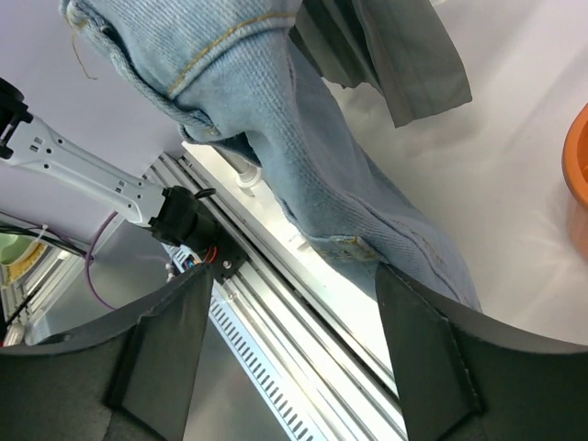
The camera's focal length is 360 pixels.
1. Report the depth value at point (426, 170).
The estimated depth of point (426, 170) from the camera is 52.2 centimetres.
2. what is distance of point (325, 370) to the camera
The image puts point (325, 370) at a depth of 47.8 centimetres.
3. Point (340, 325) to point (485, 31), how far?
The vector from point (340, 325) to point (485, 31) has a length of 51.1 centimetres.
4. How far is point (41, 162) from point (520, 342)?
In the real scene, point (41, 162) and point (520, 342) are separated by 49.6 centimetres, point to point.
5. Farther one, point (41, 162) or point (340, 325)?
Of point (41, 162) and point (340, 325), the more distant from the viewpoint is point (340, 325).
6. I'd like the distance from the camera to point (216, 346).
From the viewpoint of this photo, point (216, 346) is 57.6 centimetres away.
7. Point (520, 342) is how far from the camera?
From where the picture was taken, point (520, 342) is about 7.0 centimetres away.
